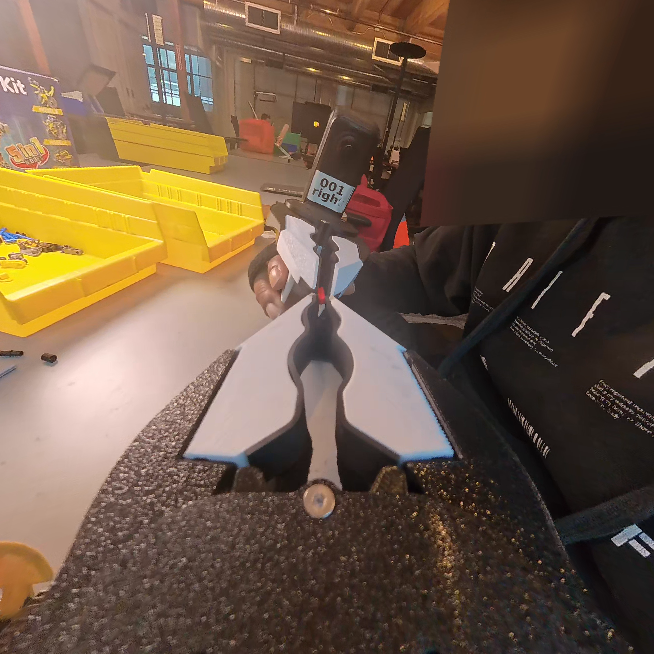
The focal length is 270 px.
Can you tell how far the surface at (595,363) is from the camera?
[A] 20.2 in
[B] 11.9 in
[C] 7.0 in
C
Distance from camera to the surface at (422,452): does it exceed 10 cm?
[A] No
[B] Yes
A
